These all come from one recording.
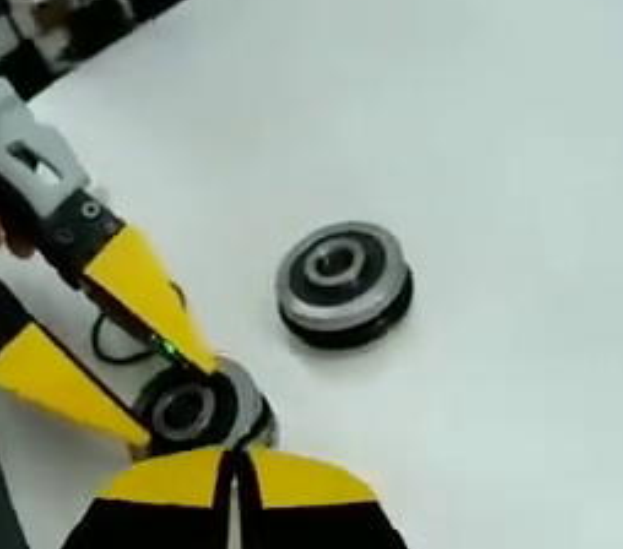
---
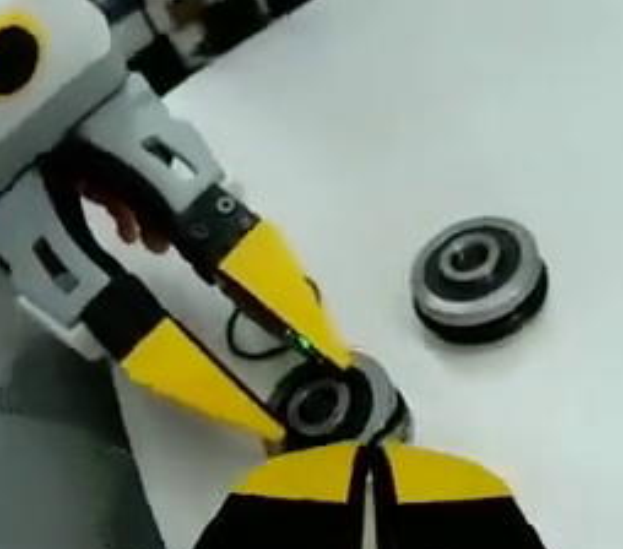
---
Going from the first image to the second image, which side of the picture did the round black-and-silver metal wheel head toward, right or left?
right

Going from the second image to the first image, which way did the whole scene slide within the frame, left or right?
left

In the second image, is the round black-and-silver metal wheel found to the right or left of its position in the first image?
right

